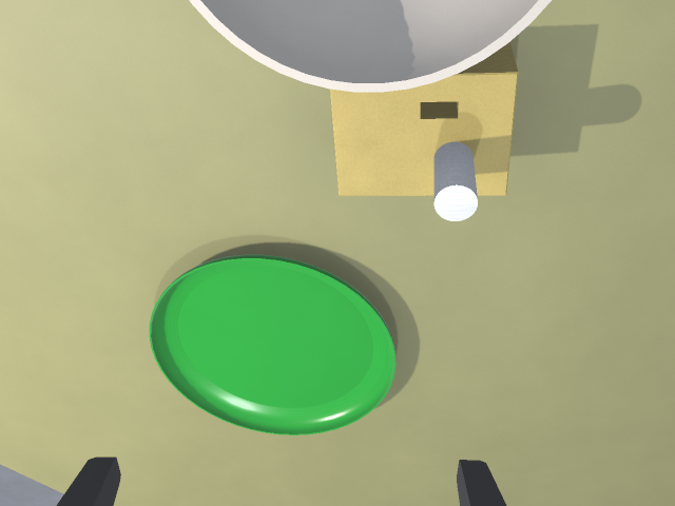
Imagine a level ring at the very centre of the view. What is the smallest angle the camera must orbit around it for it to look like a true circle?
38 deg.
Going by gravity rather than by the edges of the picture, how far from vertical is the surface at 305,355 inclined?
90 deg.
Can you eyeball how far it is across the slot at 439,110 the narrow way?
0.7 centimeters.
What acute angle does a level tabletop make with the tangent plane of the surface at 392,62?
79 deg.
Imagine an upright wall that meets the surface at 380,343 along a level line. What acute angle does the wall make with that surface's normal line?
23 deg.
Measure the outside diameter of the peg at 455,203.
1.5 centimeters.
